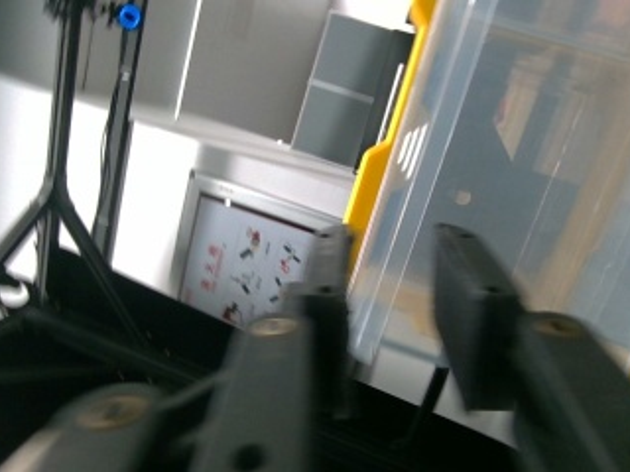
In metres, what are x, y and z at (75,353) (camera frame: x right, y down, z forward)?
(-0.745, 0.367, 1.396)

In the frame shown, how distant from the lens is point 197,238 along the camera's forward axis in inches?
60.00

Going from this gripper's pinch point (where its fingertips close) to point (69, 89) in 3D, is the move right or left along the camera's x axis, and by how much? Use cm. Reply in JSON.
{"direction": "left", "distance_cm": 69.8}

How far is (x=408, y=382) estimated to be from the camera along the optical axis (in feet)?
4.892

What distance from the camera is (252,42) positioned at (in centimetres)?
203.6

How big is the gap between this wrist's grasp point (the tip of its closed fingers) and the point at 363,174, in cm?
9.4

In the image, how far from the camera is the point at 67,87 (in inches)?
48.77

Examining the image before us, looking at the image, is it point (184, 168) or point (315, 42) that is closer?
point (184, 168)

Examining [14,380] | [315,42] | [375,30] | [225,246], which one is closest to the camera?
[14,380]

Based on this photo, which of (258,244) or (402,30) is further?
(402,30)

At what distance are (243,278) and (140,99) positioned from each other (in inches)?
31.55

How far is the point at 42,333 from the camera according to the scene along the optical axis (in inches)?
55.32

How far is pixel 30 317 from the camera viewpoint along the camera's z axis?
4.546 ft

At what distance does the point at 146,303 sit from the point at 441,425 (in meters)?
0.995

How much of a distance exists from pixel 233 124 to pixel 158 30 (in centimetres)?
49.8

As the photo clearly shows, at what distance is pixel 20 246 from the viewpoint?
1.302m

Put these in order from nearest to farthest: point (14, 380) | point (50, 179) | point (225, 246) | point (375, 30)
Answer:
1. point (14, 380)
2. point (50, 179)
3. point (225, 246)
4. point (375, 30)

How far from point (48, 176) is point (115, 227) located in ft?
1.117

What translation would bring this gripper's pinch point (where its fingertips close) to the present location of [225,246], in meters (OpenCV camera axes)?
(-0.321, 0.029, 1.382)

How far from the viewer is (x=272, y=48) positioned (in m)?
2.057

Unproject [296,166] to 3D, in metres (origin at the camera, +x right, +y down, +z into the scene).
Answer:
(-0.060, -0.238, 1.465)

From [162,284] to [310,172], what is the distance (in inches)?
27.10

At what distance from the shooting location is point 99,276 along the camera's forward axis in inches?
53.65

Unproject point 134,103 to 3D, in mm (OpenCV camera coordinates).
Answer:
(-644, -479, 1590)

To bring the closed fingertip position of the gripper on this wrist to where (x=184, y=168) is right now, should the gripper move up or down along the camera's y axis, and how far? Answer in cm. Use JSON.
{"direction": "up", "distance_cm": 23.9}

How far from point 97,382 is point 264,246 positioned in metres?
0.637
